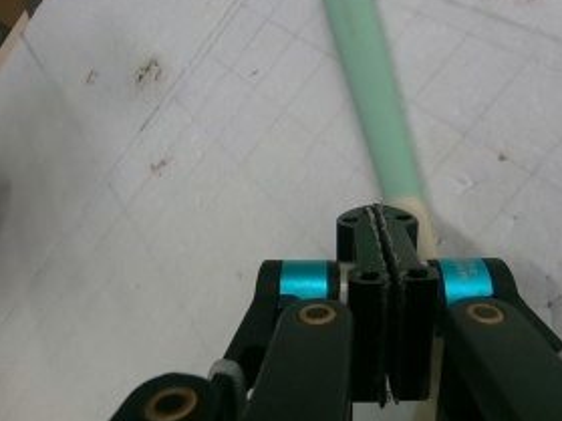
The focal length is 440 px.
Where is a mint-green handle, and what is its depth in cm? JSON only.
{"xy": [351, 9], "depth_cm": 14.5}
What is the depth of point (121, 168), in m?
0.189
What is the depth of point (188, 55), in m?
0.188
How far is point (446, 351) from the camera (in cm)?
7.1
